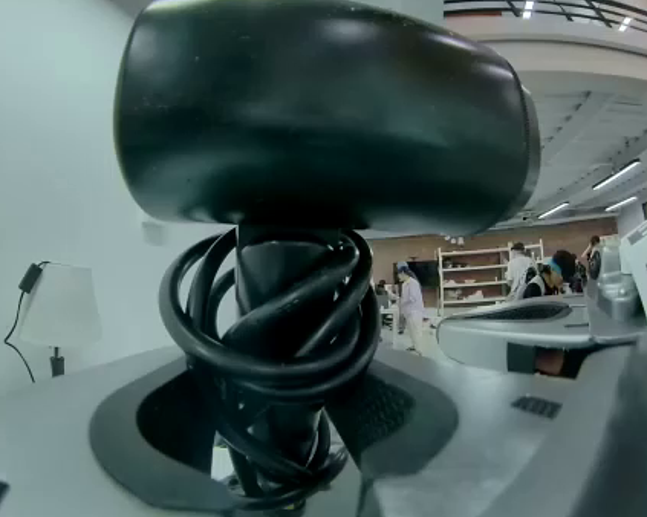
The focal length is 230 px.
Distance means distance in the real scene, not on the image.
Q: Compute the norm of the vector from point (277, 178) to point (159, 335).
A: 988 mm
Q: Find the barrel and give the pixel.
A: (321, 112)
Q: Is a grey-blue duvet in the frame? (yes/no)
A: no
